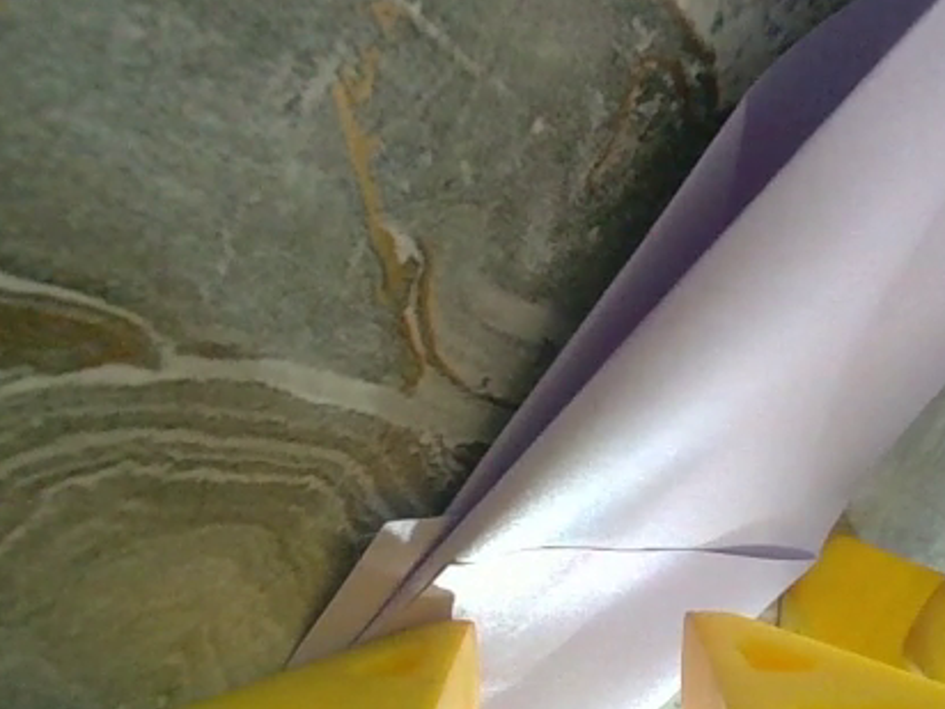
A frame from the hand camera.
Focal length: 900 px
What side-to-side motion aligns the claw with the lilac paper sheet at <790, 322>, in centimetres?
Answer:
right: 2.3 centimetres
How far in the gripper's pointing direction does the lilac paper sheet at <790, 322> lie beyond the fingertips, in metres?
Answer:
0.019 metres
